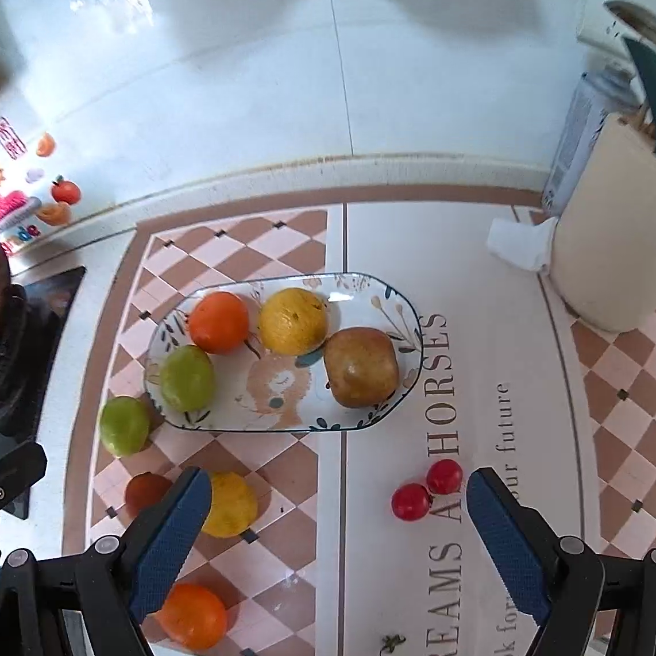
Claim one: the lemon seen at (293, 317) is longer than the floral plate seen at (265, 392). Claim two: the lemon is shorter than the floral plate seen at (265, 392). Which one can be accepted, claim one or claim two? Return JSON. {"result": "claim two"}
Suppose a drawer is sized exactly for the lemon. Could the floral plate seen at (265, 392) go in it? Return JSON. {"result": "no"}
